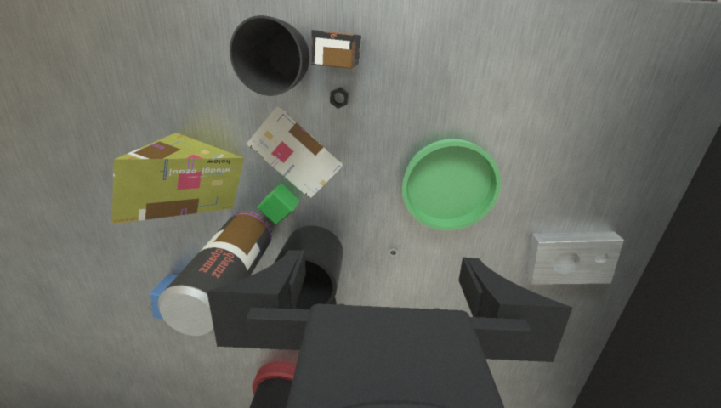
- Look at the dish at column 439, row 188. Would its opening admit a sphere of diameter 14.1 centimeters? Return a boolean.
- false
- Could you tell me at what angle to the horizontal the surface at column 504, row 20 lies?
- 0 deg
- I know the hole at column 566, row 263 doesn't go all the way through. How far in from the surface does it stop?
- 1.0 centimeters
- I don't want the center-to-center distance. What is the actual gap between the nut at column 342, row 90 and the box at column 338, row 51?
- 2.2 centimeters
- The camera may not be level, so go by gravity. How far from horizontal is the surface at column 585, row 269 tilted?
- 0 deg
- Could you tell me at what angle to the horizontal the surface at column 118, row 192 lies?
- 50 deg
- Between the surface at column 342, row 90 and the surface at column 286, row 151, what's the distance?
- 8.6 centimeters
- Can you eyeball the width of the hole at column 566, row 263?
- 2.7 centimeters
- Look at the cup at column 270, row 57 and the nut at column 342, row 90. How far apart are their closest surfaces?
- 2.8 centimeters
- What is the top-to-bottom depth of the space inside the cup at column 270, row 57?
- 5.7 centimeters
